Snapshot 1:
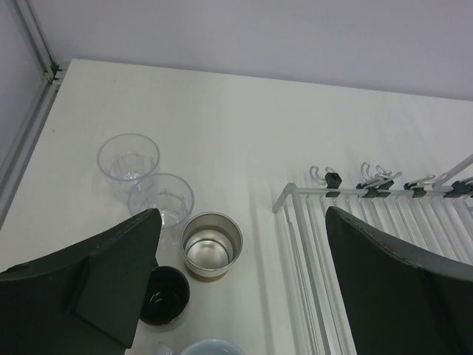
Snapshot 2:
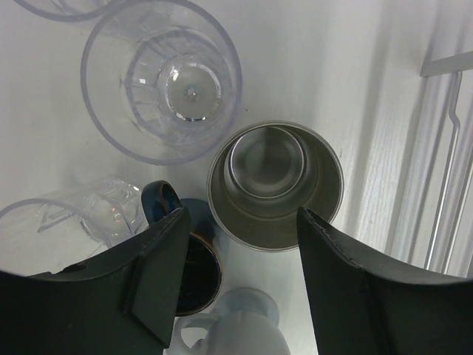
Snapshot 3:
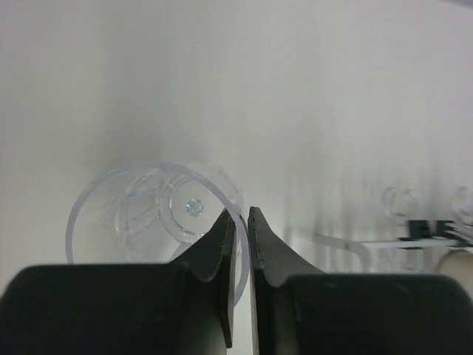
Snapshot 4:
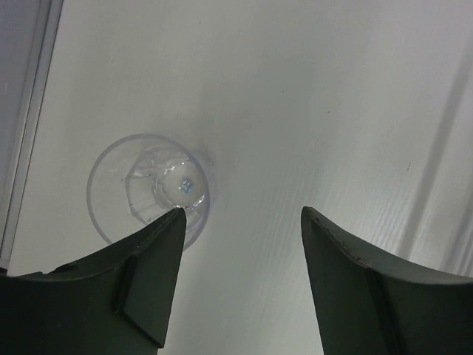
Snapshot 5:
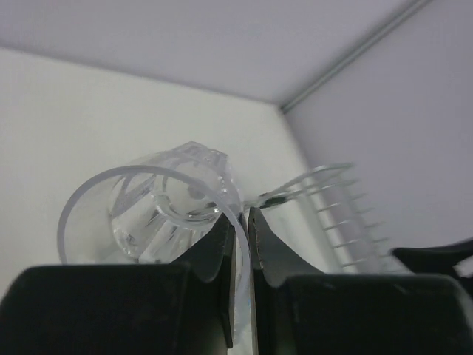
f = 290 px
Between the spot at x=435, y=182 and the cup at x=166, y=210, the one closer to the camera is the cup at x=166, y=210.
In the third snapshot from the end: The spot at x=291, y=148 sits 13.8 inches from the camera.
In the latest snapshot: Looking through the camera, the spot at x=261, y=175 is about 31.7 inches away.
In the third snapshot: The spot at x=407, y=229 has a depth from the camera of 11.9 inches.
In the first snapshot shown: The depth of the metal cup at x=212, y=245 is 17.5 inches.
